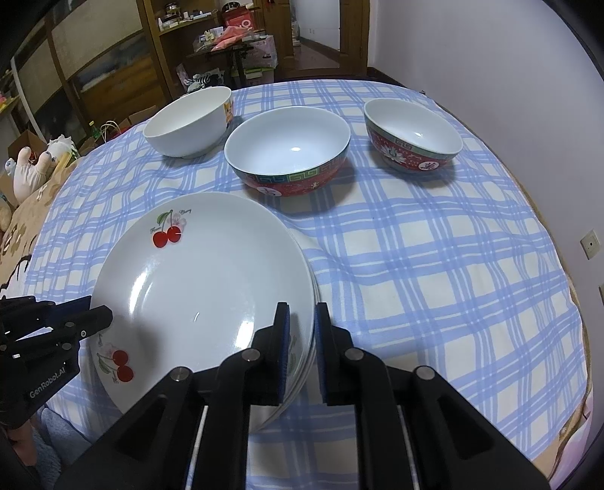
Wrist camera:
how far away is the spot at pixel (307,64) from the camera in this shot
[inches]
60.7 in

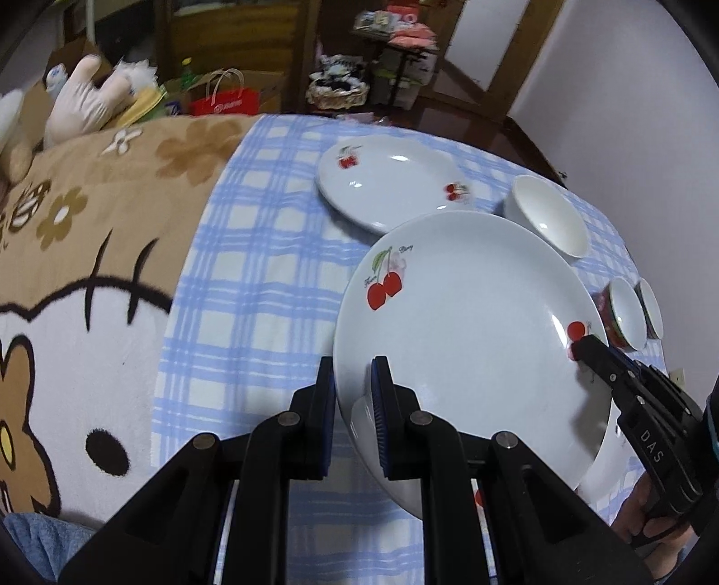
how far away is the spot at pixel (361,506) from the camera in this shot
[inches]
6.5 in

